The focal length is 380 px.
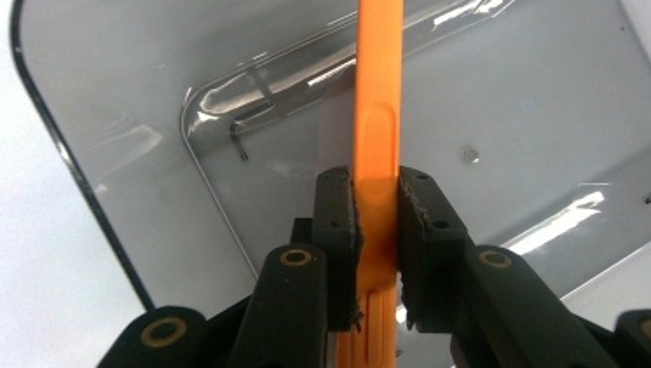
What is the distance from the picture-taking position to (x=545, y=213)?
183mm

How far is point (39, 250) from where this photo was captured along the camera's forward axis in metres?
0.164

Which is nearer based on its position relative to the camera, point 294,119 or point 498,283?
point 498,283

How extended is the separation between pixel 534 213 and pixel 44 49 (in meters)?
0.236

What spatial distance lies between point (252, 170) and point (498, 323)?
0.432ft

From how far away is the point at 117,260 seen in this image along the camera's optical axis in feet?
0.547

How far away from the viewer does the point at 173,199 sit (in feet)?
0.554

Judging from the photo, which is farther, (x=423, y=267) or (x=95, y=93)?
(x=95, y=93)

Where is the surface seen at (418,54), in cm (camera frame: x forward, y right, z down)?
(17.7, 4.4, -6.2)

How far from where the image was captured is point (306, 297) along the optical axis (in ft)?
0.201

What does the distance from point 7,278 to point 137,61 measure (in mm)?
106

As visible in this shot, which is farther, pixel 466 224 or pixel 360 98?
pixel 466 224

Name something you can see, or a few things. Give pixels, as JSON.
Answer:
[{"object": "clear grey bin", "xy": [126, 122]}]

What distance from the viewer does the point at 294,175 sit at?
0.172 metres

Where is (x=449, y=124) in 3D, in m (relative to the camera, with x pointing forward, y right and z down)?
(0.179, 0.059, -0.028)

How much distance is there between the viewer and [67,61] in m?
0.166

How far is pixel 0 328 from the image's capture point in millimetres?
163

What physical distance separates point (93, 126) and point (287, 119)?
3.29 inches
